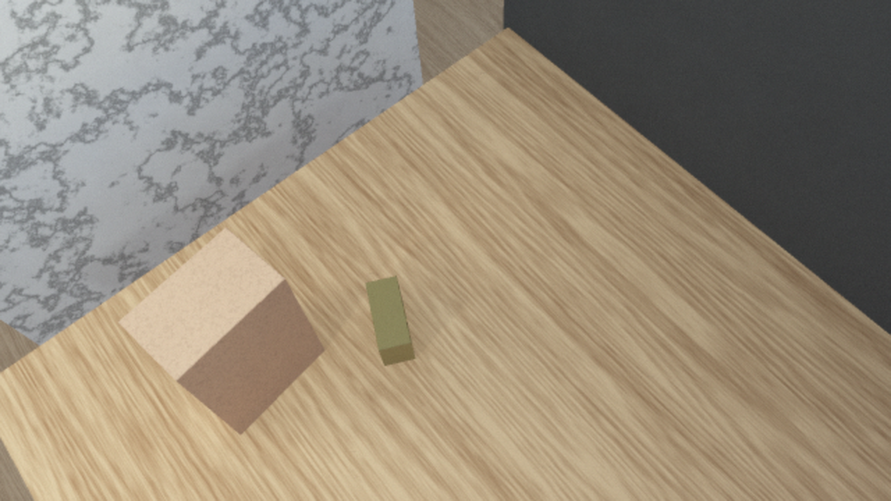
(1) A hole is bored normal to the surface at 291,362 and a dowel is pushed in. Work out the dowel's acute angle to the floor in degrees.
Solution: roughly 0 deg
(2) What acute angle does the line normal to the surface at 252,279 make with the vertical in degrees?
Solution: roughly 0 deg
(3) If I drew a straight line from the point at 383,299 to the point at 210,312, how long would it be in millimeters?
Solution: roughly 231mm
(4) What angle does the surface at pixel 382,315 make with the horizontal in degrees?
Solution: roughly 0 deg
